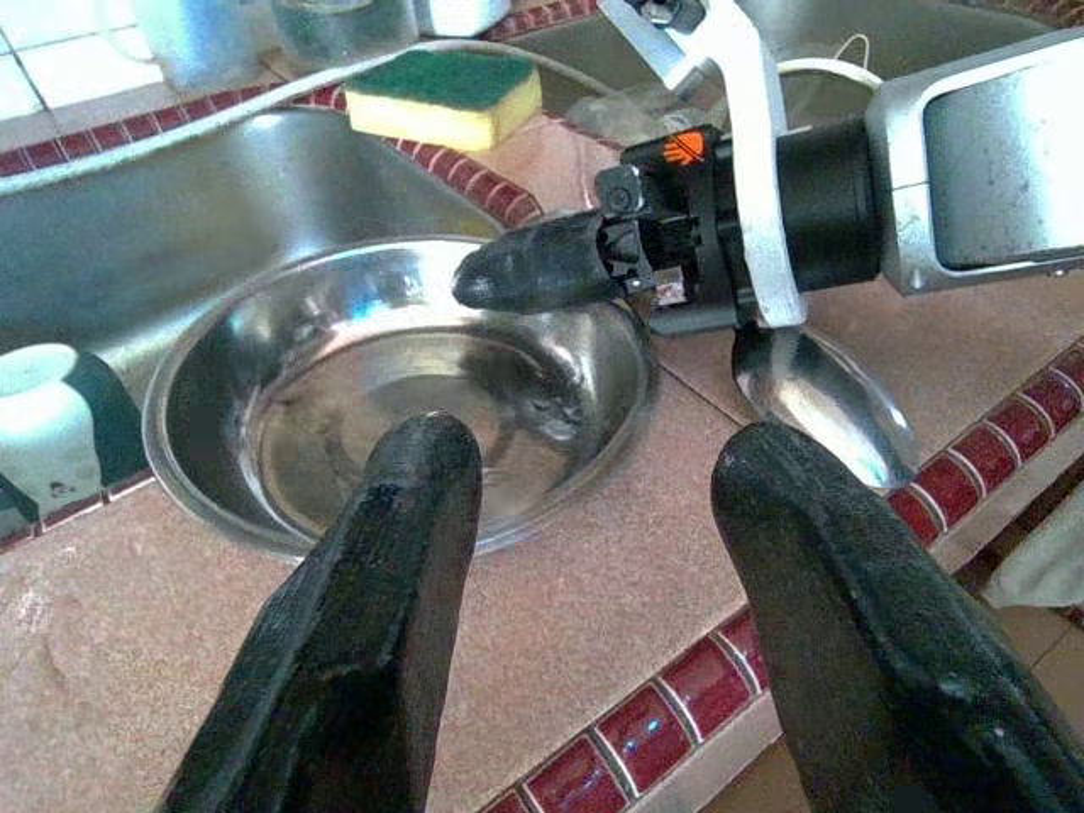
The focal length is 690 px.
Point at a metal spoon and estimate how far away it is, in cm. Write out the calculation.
Location: (800, 381)
Edge pixels: (736, 341), (917, 457)
Size in pixels = sqrt((917 - 736)**2 + (457 - 341)**2) = 215 px
Actual size ~ 6.6 cm
Depth = focal length * actual size / size in pixels = 690 * 6.6 / 215 = 21.2 cm
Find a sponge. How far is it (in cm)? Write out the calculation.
Location: (458, 100)
Edge pixels: (345, 87), (537, 109)
Size in pixels = sqrt((537 - 345)**2 + (109 - 87)**2) = 193 px
Actual size ~ 11.3 cm
Depth = focal length * actual size / size in pixels = 690 * 11.3 / 193 = 40.4 cm
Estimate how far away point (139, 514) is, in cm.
21.3
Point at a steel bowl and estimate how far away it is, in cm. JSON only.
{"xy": [273, 398], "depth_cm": 25.8}
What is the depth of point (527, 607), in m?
0.183
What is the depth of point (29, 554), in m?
0.204
